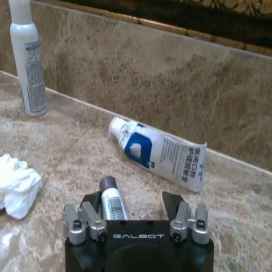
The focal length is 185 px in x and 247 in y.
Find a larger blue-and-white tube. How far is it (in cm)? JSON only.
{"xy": [158, 153], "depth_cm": 23.9}
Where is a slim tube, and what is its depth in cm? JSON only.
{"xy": [111, 200], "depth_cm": 19.1}
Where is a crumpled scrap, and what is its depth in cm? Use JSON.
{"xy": [3, 186], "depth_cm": 19.6}
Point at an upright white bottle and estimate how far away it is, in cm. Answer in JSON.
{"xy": [29, 62], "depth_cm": 28.1}
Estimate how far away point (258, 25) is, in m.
0.218
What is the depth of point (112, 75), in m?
0.320
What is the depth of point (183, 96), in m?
0.286
